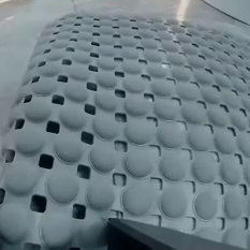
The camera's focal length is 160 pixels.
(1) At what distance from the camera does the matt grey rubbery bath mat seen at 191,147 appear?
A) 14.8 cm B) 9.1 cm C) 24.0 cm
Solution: A) 14.8 cm
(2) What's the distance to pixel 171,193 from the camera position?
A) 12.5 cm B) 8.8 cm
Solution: A) 12.5 cm
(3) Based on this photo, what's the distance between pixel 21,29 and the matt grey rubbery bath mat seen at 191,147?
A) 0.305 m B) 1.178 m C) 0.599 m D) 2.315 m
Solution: A) 0.305 m
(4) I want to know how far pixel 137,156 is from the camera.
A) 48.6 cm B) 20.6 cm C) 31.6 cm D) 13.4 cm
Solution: D) 13.4 cm
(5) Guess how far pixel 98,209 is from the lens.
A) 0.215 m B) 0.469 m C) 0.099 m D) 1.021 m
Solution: C) 0.099 m
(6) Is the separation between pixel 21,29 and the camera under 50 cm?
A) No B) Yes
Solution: B) Yes
